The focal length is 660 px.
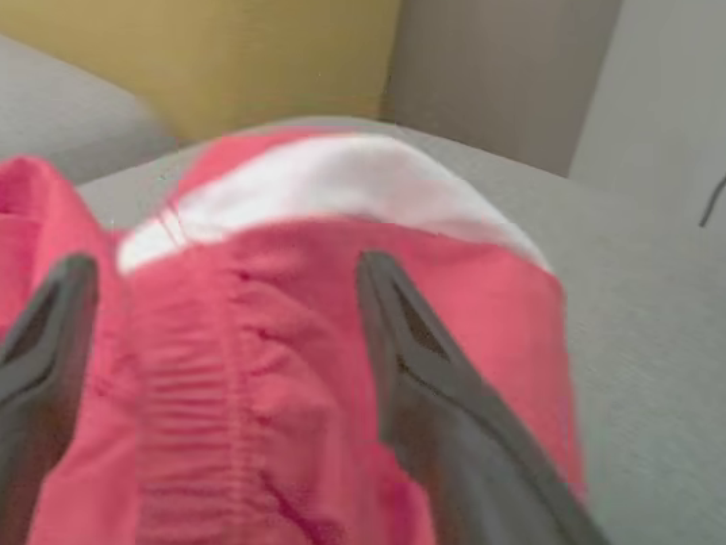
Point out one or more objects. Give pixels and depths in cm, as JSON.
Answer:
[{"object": "gathered elastic waistband", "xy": [195, 380], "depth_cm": 10.7}]

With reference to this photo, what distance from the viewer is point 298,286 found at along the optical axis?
0.423 ft

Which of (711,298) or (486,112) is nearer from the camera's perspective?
(711,298)

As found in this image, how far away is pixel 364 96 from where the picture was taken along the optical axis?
0.826 m

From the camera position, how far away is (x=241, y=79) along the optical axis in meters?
0.669

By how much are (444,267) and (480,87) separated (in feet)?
2.436

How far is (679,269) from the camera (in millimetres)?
445

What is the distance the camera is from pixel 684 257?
46.6 cm

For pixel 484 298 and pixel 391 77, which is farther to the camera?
pixel 391 77

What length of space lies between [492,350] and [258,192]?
0.056 metres

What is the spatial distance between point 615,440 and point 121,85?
64.5cm

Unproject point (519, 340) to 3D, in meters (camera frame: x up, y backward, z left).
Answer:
(-0.013, -0.145, -0.031)

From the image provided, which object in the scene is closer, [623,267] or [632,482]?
[632,482]

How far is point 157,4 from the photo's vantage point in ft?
2.178

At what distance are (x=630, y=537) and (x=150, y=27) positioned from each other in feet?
2.105

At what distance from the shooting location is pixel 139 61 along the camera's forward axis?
710 millimetres

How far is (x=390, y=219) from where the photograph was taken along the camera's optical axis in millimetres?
145

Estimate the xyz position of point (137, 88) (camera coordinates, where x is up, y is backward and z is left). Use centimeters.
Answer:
(21.3, -72.2, 25.8)
